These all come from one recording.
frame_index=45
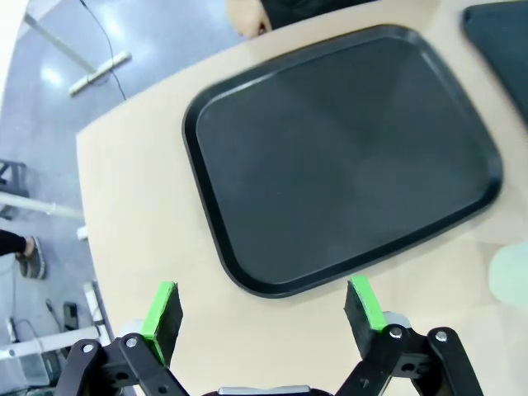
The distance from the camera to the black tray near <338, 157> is 0.32 m.
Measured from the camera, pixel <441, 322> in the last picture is 0.26 m away.
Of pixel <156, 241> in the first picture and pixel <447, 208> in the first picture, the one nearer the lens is pixel <447, 208> in the first picture.
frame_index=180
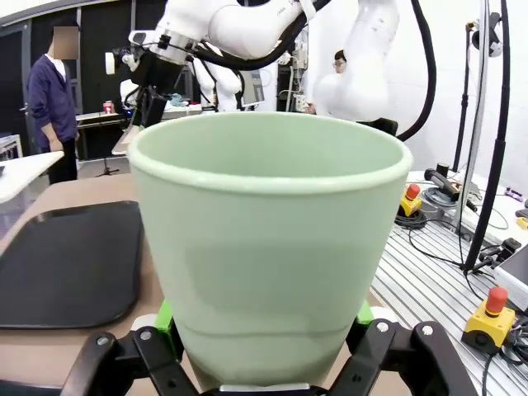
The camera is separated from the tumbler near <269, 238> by 0.06 m.
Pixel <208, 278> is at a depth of 0.07 m.
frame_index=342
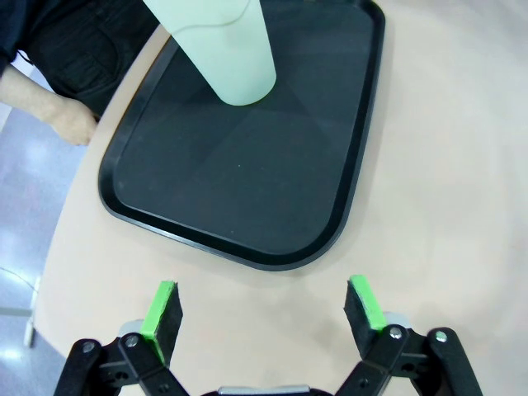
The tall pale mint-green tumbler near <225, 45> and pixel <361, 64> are 0.15 m apart.
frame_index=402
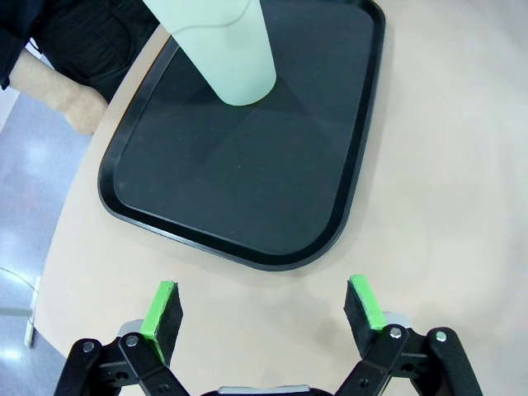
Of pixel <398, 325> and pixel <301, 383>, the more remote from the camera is pixel <301, 383>.
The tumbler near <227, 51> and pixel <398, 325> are 0.22 m apart.
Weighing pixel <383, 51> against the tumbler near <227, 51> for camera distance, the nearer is the tumbler near <227, 51>.
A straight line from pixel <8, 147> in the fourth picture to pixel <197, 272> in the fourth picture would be 2.70 m long.
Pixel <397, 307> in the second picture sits 0.51 m from the camera.
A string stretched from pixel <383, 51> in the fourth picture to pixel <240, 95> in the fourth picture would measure 0.16 m.
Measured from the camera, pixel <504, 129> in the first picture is 0.28 m away.
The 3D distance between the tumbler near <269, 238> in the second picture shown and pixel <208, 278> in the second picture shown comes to 0.02 m.
